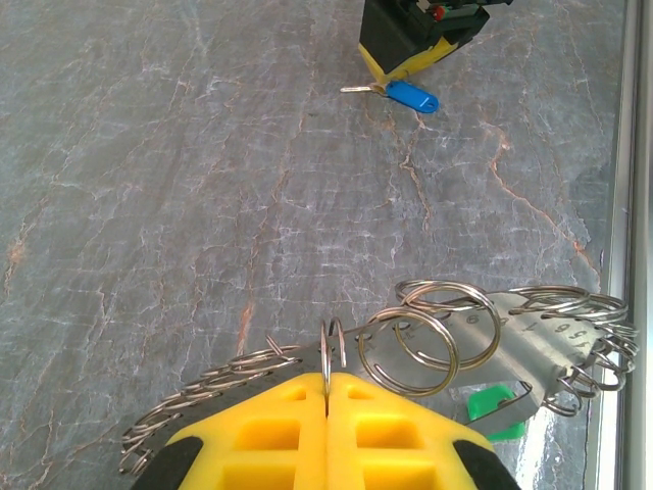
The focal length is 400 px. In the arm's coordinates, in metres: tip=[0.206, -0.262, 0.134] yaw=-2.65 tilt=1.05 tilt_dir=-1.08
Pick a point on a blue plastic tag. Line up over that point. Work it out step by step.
Blue plastic tag: pixel (400, 91)
Where the gripper would land: (330, 458)
Gap right in the image ~ 0.062 m
Gap up in the image ~ 0.271 m
Image right, in the arm's axes = (cos(yaw), sin(yaw)) = (cos(-2.65), sin(-2.65)) = (-0.882, -0.472)
Image up, in the arm's axes = (-sin(yaw), cos(yaw)) = (0.472, -0.882)
Move = gap right * image right + gap up * image up = 0.062 * (-0.882, -0.472) + 0.271 * (0.472, -0.882) = (0.073, -0.268) m
Goal = tip + move = (0.206, -0.262) + (0.073, -0.268) = (0.279, -0.530) m
Length of the move = sqrt(0.073**2 + (-0.268)**2) = 0.278 m
Lined up before the move (within 0.02 m)? 0.278 >= 0.02, so no
